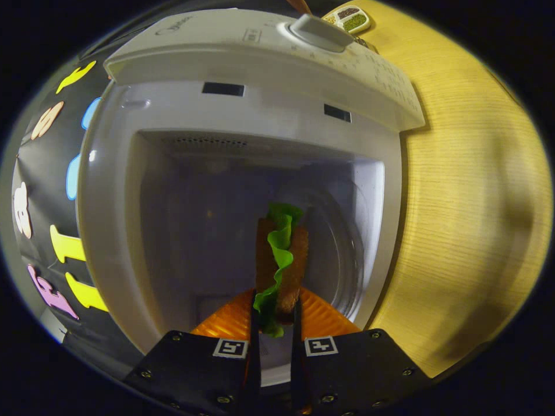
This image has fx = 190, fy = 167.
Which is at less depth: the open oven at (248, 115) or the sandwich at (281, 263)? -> The open oven
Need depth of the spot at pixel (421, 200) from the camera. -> Approximately 140 mm
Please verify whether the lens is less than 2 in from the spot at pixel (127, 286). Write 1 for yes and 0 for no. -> 0
